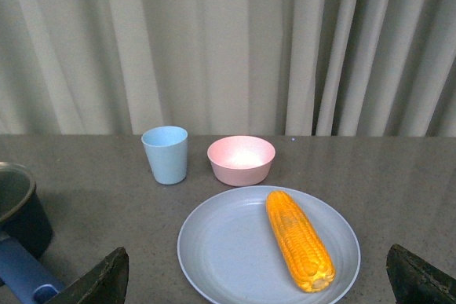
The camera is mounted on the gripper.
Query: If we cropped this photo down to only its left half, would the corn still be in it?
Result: No.
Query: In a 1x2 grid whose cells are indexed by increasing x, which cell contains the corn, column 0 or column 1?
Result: Column 1.
